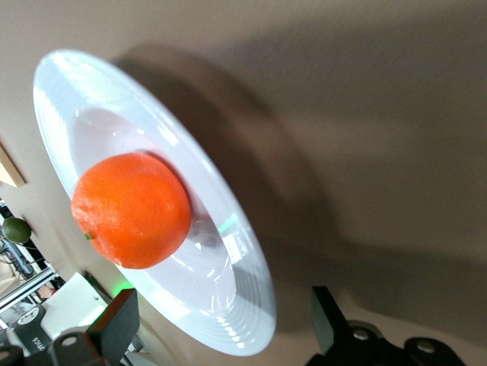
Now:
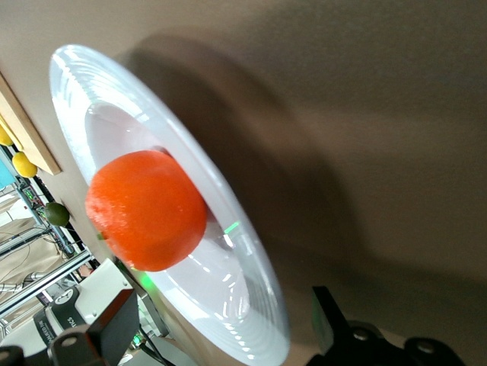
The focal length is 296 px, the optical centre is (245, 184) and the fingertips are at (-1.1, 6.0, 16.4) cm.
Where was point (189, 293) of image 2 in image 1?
[173, 293]
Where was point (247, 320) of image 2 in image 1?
[234, 309]
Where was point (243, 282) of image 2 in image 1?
[231, 273]
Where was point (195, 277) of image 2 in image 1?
[178, 277]
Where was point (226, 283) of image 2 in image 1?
[211, 278]
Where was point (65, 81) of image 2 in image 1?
[52, 87]
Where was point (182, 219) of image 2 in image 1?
[169, 217]
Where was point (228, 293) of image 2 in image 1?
[213, 287]
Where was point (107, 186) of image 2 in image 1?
[97, 186]
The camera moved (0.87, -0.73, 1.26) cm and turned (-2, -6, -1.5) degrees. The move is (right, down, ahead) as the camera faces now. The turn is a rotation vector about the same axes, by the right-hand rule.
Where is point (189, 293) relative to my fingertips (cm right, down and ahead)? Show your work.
In image 1: (173, 293)
Lens distortion: small
Corrected for the turn = (173, 293) rotated by (2, 6, 1.5) degrees = (203, 278)
Disparity in y = 278 - 293 = -15 px
Pixels from centre = 278 - 184 = 94 px
Depth = (focal length · move down - pixels from centre · move ahead) / disparity = (296 · (-0.73) - 94 · 1.26) / (-15) = (-216.08 - 118.44) / (-15) = -334.52 / (-15) = 22.3 cm
Right of the camera = (x - centre x) · depth / focal length = (189 - 245) · 22.3 / 296 = -4.2 cm
Down from the camera = (y - centre y) · depth / focal length = (293 - 184) · 22.3 / 296 = 8.2 cm
Offset = (right, down, depth) - fingertips = (-4.2, 8.2, 22.3) - (-1.1, 6.0, 16.4) = (-3.1, 2.2, 5.9) cm
Between the fingers? no
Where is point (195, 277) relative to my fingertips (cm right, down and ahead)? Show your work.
In image 1: (178, 277)
Lens distortion: small
Corrected for the turn = (178, 277) rotated by (2, 6, 1.5) degrees = (208, 263)
Disparity in y = 263 - 277 = -14 px
Pixels from centre = 263 - 184 = 79 px
Depth = (focal length · move down - pixels from centre · move ahead) / disparity = (296 · (-0.73) - 79 · 1.26) / (-14) = (-216.08 - 99.54) / (-14) = -315.62 / (-14) = 22.5 cm
Right of the camera = (x - centre x) · depth / focal length = (195 - 245) · 22.5 / 296 = -3.8 cm
Down from the camera = (y - centre y) · depth / focal length = (277 - 184) · 22.5 / 296 = 7.1 cm
Offset = (right, down, depth) - fingertips = (-3.8, 7.1, 22.5) - (-1.1, 6.0, 16.4) = (-2.7, 1.1, 6.1) cm
Between the fingers? no
